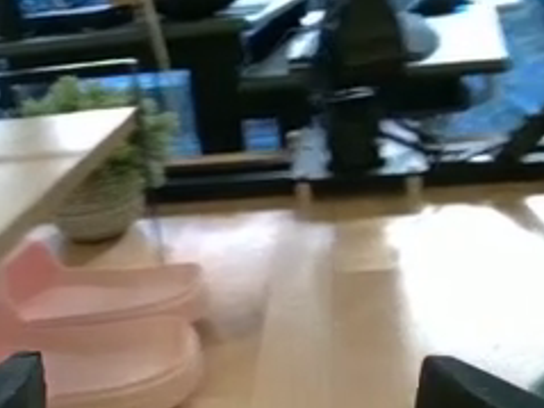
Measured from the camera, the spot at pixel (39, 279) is 56.1 cm away.
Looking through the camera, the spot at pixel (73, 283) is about 56.9 cm away.
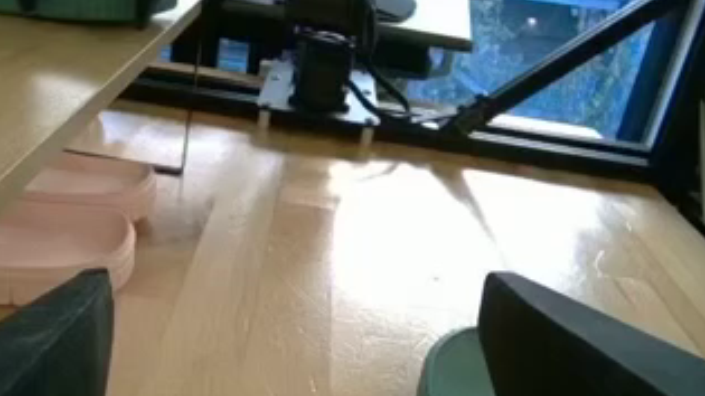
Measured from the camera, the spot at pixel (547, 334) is 9.2 cm away.
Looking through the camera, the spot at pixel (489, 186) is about 73.2 cm away.
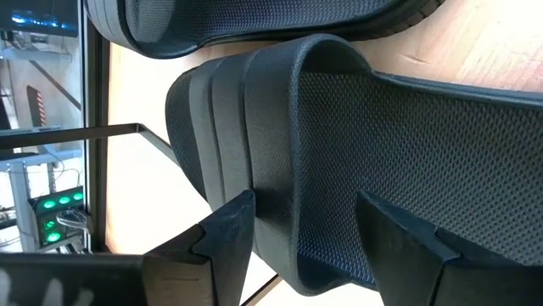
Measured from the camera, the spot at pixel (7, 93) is 287.0 cm away.
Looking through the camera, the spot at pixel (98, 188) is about 33.5 cm away.
